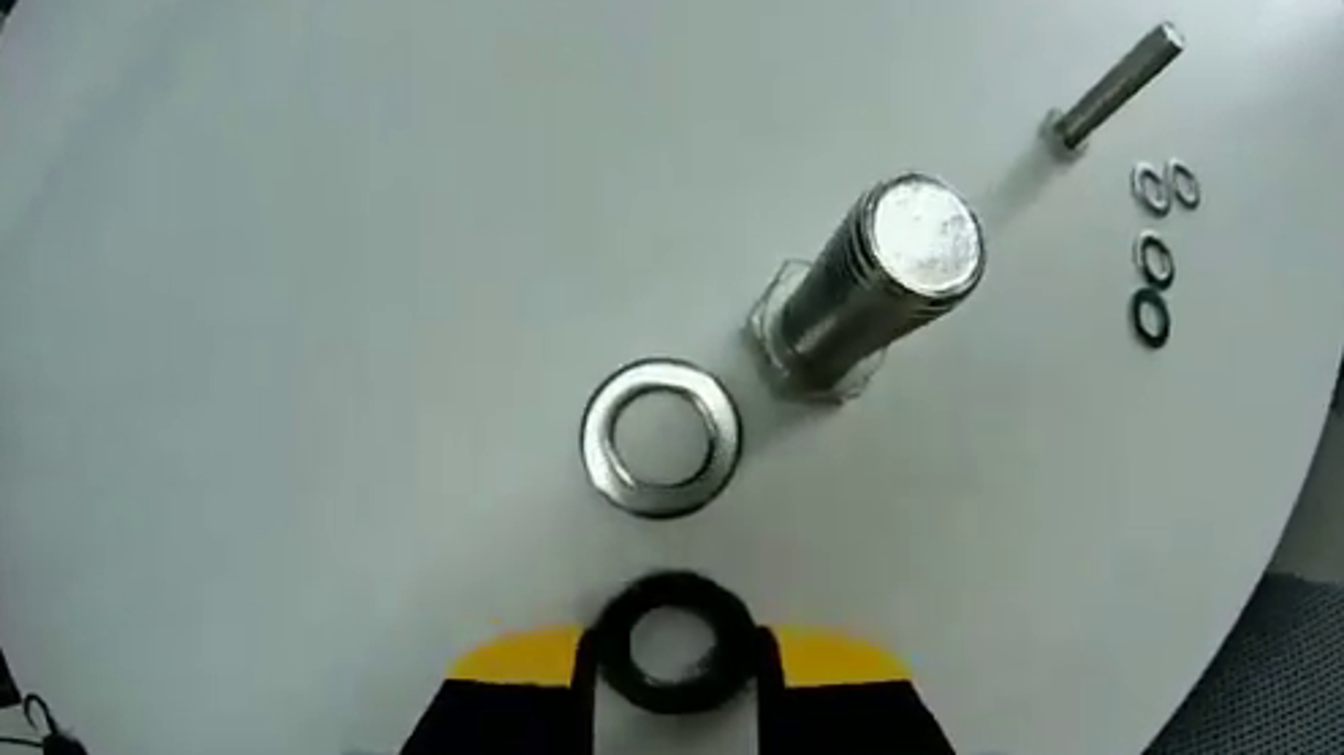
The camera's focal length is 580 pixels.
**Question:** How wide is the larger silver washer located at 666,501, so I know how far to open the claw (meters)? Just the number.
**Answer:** 0.037

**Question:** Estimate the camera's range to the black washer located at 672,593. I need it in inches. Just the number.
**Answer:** 4.8

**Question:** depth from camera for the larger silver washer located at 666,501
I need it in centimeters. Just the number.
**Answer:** 12.8

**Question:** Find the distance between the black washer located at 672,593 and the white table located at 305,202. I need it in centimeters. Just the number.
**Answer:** 15.0

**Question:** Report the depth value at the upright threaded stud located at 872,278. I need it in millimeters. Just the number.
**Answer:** 70

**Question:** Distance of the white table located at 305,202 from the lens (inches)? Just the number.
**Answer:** 5.6

